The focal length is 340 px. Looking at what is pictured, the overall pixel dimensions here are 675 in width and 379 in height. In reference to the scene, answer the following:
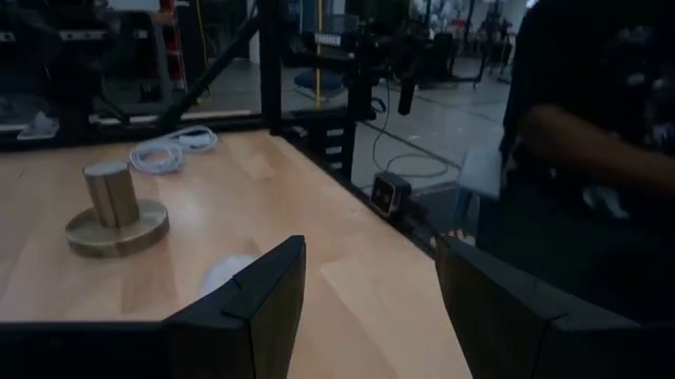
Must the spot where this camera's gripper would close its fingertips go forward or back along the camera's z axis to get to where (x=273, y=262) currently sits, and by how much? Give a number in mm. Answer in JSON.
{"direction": "back", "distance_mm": 25}

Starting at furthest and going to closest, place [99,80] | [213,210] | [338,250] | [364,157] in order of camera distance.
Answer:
[364,157]
[99,80]
[213,210]
[338,250]

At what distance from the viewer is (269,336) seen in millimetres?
69

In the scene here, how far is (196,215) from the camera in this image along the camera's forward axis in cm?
41.9

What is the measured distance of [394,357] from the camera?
0.257 meters

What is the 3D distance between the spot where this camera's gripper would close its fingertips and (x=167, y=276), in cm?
27.9

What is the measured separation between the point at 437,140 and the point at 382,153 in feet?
2.060

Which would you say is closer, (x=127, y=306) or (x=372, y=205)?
(x=127, y=306)

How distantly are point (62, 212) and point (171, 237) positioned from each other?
0.508ft

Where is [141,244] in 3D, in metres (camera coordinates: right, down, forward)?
(-0.207, 0.055, 0.353)

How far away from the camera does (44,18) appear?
41.2cm

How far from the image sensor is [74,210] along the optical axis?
0.412 metres

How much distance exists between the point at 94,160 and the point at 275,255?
0.603 m

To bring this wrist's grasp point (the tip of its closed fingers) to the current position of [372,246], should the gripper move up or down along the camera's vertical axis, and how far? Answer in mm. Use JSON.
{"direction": "down", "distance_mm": 43}

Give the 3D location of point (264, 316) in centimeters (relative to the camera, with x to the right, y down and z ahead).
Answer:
(-1.5, 2.4, 6.5)

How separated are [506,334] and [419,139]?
3.126 m

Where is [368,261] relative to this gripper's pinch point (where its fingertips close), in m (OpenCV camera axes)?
(0.020, 0.055, 0.251)

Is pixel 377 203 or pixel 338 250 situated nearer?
pixel 338 250

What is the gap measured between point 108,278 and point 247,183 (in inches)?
9.05

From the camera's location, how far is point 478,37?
408.5 cm

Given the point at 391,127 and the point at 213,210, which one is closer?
the point at 213,210

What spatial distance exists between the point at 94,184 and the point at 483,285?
0.380 meters

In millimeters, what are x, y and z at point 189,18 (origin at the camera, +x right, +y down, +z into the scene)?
(-1498, -1725, 3356)

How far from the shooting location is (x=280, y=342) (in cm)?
7.7

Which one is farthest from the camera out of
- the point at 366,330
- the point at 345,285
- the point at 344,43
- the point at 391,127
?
the point at 391,127

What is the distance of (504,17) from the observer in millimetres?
3951

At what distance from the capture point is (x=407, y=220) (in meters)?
0.412
